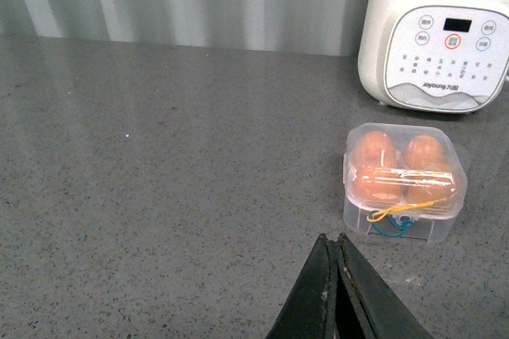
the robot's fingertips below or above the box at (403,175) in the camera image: Below.
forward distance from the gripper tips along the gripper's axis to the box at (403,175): 0.183 metres.
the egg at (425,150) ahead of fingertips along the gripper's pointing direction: 0.222 metres.
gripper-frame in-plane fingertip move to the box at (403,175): Right by 0.082 metres / down by 0.087 metres.
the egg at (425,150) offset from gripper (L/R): Right by 0.111 metres.
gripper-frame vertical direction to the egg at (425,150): Down.
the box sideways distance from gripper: Right by 0.082 metres.
